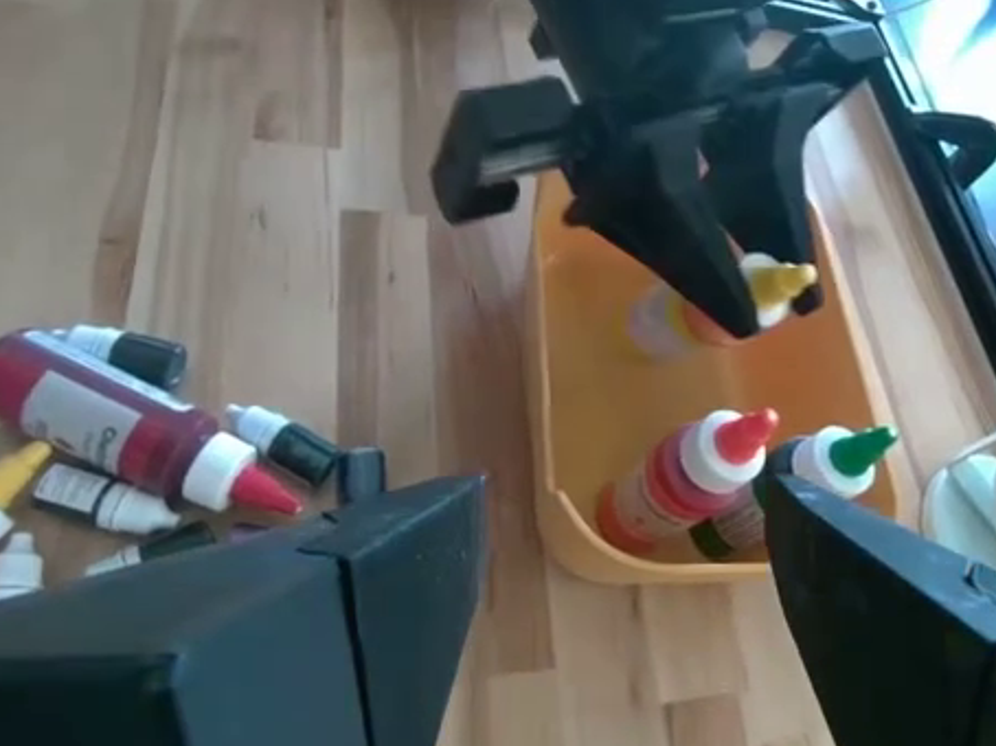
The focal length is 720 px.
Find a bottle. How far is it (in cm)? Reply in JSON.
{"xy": [112, 422], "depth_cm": 25.3}
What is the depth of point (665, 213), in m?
0.239
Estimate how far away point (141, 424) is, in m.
0.255
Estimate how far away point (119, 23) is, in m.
0.374
